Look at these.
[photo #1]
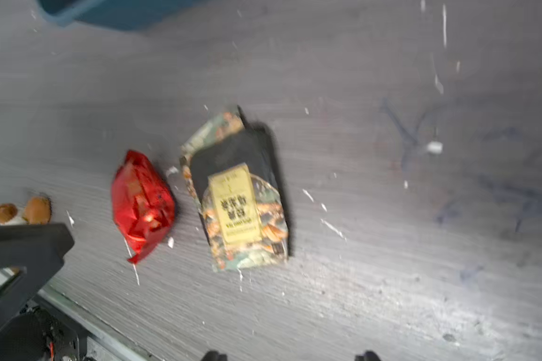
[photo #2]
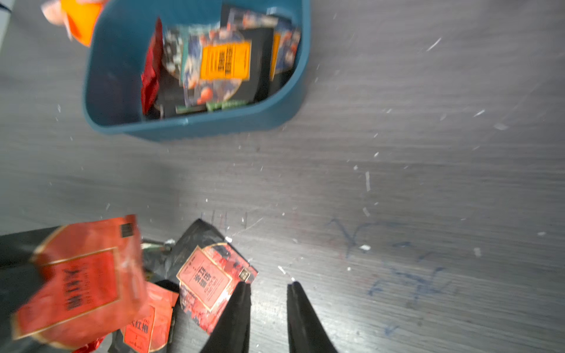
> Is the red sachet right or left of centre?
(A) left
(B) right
A
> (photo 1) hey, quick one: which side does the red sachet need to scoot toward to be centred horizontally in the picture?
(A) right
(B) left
A
